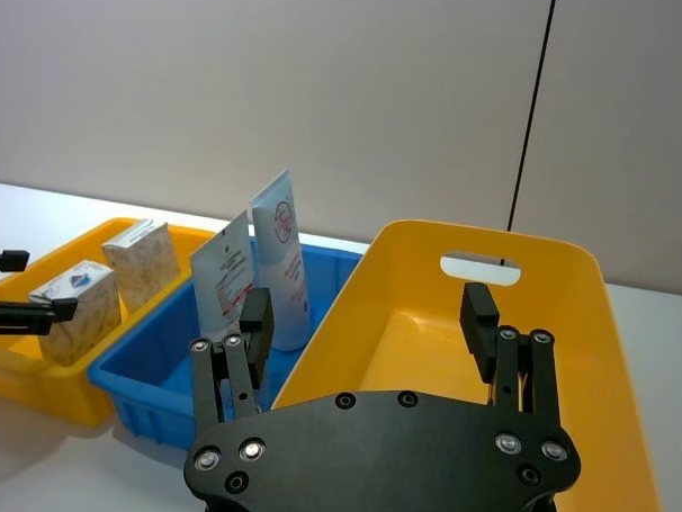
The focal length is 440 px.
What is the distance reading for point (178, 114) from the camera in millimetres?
656

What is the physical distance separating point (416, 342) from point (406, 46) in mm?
330

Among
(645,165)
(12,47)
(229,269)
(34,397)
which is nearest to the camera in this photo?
(229,269)

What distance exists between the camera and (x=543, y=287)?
1.364 feet

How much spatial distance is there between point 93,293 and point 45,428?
0.124m

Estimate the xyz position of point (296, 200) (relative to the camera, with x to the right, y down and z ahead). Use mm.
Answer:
(-68, -84, 675)

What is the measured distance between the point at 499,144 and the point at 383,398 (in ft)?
1.586

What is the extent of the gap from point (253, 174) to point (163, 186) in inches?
7.04

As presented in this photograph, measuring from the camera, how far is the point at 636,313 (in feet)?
1.695

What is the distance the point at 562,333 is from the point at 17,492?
47.3 centimetres

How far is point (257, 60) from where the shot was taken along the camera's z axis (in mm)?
566

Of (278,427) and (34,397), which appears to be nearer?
(278,427)

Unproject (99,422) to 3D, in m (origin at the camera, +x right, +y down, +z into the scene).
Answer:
(-0.211, 0.146, 0.389)

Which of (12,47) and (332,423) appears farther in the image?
(12,47)

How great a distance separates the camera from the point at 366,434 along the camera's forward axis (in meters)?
0.111

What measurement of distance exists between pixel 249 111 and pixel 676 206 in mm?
547

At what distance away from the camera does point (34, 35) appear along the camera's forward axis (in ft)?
2.178

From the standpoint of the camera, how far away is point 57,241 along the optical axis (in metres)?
0.678

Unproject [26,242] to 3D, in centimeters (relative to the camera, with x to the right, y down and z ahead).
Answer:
(-47.8, -2.1, 67.5)

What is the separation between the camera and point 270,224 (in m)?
0.371

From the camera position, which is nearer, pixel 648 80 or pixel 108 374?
pixel 108 374

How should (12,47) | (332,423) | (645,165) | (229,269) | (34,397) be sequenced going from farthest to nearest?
(12,47) > (645,165) > (34,397) > (229,269) > (332,423)

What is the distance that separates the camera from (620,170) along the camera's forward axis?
0.496m
